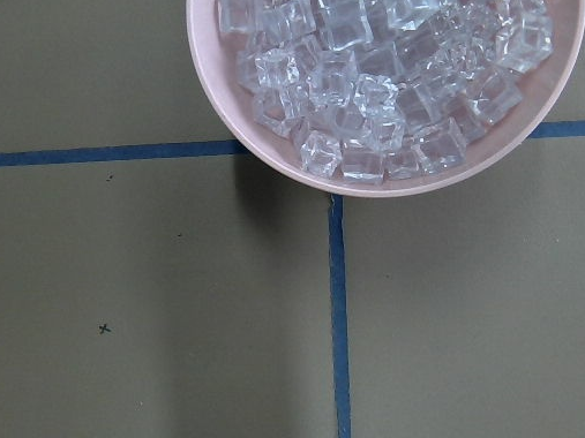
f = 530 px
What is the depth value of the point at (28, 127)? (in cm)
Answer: 39 cm
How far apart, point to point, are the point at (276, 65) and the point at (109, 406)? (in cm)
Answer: 26 cm
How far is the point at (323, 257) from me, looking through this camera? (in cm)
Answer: 37 cm
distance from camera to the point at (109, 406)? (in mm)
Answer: 379 mm
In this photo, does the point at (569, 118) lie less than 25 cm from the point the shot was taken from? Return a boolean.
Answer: false
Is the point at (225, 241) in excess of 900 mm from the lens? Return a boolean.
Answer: false
